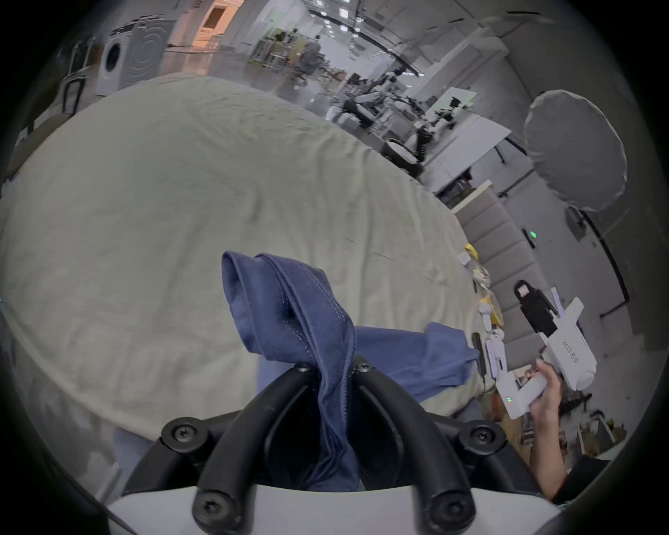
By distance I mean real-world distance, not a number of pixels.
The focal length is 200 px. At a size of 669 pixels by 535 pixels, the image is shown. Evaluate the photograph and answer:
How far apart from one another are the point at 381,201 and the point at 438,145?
3678mm

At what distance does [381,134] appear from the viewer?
135.64 inches

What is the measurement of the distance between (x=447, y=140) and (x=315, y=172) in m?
3.78

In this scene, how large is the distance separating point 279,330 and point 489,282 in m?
1.08

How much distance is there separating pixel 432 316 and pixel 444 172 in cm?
309.3

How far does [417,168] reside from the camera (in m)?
2.56

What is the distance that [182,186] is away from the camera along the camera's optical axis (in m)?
0.25

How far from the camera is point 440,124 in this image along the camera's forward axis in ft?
6.48

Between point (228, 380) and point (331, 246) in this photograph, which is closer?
point (228, 380)

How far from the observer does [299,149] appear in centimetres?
49.1

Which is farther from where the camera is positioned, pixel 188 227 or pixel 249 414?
pixel 188 227

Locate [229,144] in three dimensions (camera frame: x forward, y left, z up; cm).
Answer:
(35.2, 23.8, 28.0)

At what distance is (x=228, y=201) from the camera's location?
0.29 meters

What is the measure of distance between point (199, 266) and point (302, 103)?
3.62 m

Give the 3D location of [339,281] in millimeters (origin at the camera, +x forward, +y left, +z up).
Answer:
(338, -8, -23)

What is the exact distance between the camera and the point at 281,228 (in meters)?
0.32

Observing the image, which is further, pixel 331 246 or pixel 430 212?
pixel 430 212

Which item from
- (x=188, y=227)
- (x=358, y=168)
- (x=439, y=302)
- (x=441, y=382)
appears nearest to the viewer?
(x=188, y=227)

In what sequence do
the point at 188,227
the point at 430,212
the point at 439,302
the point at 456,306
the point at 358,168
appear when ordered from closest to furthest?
the point at 188,227
the point at 439,302
the point at 456,306
the point at 358,168
the point at 430,212

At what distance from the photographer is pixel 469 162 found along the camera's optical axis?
215.4cm

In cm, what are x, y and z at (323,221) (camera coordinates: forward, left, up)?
(39.2, 2.3, 9.4)

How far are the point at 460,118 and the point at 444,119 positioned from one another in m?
1.46

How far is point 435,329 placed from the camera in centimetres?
38.2
